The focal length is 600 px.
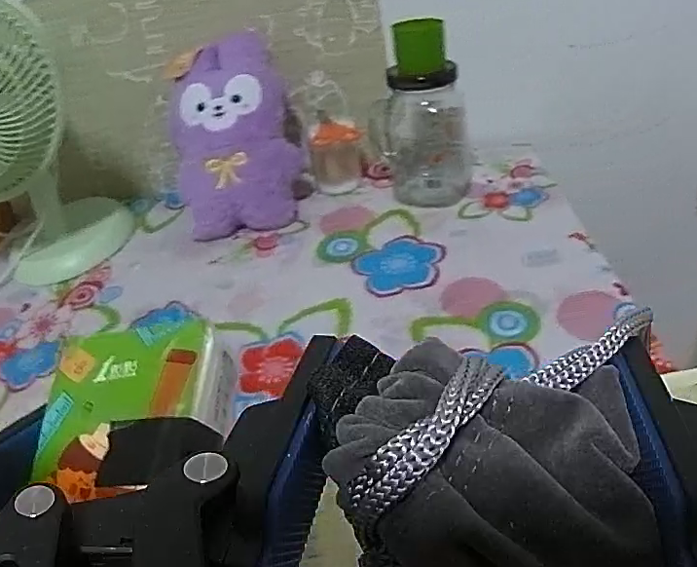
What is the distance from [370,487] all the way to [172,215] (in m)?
0.667

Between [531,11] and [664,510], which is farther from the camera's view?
[531,11]

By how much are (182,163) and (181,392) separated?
52.8 cm

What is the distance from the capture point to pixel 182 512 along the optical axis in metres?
0.077

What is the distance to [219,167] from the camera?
0.609m

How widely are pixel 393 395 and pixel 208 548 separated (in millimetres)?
40

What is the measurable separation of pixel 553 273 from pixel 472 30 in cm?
33.4

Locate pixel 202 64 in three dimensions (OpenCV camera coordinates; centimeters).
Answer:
(-17.3, -23.8, 63.6)

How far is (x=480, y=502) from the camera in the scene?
8.3cm

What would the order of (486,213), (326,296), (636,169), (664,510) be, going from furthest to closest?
(636,169) > (486,213) > (326,296) > (664,510)

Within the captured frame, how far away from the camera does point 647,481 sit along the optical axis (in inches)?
3.25

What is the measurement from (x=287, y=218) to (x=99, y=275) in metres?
0.219

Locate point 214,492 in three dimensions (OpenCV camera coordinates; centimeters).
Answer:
(-2.0, 3.0, 8.1)

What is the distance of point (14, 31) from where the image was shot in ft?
1.497

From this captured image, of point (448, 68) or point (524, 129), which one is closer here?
point (448, 68)

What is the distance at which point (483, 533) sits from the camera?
0.261 feet

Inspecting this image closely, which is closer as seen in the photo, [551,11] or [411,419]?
[411,419]

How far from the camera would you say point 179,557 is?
69mm

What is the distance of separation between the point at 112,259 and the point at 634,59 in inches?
26.85

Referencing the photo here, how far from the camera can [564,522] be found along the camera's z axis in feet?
0.260

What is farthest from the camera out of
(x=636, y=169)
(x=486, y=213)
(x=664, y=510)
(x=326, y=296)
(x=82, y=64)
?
(x=636, y=169)

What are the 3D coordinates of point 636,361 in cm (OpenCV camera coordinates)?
(5.2, 1.6, 10.1)

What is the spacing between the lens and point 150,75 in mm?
685
